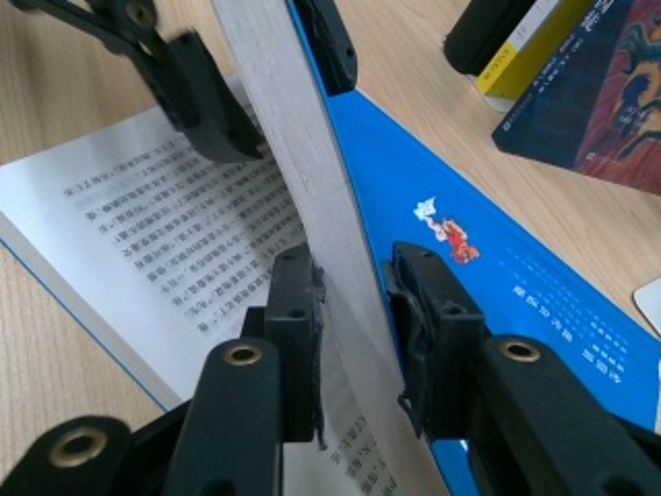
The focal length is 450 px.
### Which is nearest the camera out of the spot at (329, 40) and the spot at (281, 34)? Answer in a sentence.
The spot at (281, 34) sits closer.

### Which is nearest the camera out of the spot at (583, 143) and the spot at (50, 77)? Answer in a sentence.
The spot at (50, 77) sits closer.

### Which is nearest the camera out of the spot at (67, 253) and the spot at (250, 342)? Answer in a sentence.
The spot at (250, 342) sits closer.

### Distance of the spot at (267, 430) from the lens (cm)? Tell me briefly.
Approximately 5 centimeters.

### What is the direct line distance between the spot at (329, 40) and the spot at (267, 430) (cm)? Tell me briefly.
Straight line: 13 centimeters.

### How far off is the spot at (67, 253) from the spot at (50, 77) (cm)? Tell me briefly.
Close to 11 centimeters.

